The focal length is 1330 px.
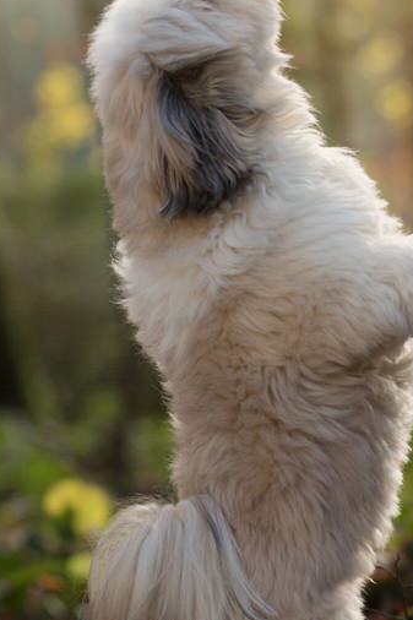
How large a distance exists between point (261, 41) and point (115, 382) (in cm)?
1134

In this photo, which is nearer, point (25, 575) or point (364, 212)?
point (364, 212)

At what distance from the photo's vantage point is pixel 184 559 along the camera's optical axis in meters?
3.83

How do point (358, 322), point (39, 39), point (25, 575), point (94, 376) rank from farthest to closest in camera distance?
point (39, 39)
point (94, 376)
point (25, 575)
point (358, 322)

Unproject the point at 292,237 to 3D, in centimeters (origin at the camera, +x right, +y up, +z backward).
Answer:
(24, 21, -376)

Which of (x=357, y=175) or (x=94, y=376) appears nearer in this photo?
(x=357, y=175)

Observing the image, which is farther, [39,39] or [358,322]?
[39,39]

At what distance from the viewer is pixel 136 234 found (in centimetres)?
401

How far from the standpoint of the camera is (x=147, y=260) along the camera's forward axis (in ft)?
13.1

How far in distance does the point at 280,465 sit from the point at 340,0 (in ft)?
50.6

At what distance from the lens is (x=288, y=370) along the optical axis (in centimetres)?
380

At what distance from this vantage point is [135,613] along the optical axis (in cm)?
386

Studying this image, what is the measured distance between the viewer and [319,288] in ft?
12.1

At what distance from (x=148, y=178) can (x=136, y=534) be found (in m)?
1.04

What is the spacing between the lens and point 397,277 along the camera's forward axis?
3629 mm

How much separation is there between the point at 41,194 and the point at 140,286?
14.1m

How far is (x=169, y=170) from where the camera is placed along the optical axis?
380 centimetres

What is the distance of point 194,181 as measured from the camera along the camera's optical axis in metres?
3.77

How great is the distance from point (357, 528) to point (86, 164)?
1558cm

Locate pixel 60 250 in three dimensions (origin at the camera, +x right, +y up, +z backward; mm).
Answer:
(-1825, 750, -16676)

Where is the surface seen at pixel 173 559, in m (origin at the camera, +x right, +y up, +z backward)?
(-0.09, -0.71, -3.84)

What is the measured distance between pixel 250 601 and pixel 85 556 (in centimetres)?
358

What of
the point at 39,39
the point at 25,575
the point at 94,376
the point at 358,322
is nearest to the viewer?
the point at 358,322
